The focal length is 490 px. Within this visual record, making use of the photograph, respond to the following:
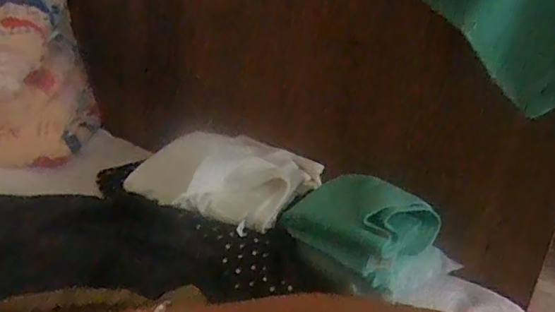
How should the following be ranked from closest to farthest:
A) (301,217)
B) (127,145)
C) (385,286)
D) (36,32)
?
1. (385,286)
2. (301,217)
3. (36,32)
4. (127,145)

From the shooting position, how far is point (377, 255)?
52.5 centimetres

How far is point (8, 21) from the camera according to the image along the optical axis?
852 millimetres

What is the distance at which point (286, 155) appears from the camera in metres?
0.748

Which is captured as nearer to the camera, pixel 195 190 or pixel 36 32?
pixel 195 190

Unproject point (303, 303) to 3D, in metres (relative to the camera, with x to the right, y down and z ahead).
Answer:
(0.019, 0.107, 0.357)

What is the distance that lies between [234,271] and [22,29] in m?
0.582

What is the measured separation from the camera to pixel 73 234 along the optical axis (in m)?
0.576

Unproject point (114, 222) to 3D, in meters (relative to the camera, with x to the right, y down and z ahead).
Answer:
(-0.199, 0.080, 0.595)

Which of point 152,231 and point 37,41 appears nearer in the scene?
point 152,231

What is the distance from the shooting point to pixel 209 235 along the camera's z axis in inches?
24.46

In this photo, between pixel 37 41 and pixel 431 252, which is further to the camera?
pixel 37 41

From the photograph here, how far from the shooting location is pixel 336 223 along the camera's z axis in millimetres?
566

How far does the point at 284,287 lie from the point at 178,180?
8.85 inches

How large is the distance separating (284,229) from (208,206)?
0.350ft

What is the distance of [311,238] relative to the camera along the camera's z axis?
1.920ft

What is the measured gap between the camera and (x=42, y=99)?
848mm

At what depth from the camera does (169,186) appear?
0.691 m

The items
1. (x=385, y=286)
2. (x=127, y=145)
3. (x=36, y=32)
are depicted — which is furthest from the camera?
(x=127, y=145)

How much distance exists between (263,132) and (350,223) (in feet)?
1.122

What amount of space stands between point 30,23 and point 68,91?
145 millimetres

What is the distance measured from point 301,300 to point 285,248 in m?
0.243

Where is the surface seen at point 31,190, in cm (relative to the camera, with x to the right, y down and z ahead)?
(-42.5, 6.0, 84.5)
